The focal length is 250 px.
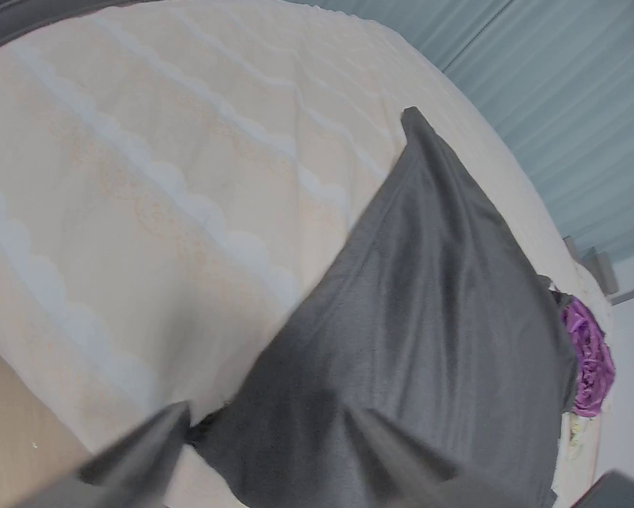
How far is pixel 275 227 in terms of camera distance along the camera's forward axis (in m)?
0.130

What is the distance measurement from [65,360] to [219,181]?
11.0cm

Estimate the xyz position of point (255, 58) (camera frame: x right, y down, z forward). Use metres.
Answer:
(-0.049, -0.186, 0.200)

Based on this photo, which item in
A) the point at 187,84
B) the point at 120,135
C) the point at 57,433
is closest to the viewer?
the point at 57,433

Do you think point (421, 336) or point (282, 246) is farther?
point (421, 336)

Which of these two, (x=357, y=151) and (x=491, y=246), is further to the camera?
(x=491, y=246)

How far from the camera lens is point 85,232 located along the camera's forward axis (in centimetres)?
7.8

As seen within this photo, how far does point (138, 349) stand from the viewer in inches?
2.95

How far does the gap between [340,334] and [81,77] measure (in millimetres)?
236

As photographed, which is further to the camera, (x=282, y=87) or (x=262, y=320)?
(x=282, y=87)

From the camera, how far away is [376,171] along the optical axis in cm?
20.9

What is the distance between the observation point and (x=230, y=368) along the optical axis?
9.0 cm

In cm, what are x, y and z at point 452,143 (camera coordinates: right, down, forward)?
(22.7, -18.2, 38.4)

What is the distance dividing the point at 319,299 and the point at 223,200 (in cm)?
7.0

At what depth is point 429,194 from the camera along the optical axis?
0.252m

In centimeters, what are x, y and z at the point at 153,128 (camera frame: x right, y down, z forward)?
(-8.9, -7.5, 11.6)

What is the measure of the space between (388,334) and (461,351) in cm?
7.5

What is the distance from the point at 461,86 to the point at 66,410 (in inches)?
69.01

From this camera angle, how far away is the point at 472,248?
226 millimetres

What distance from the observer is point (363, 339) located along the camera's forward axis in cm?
13.9

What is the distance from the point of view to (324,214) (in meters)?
0.153

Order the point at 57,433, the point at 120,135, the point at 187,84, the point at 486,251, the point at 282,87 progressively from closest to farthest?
the point at 57,433, the point at 120,135, the point at 187,84, the point at 282,87, the point at 486,251

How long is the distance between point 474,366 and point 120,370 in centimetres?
24.0
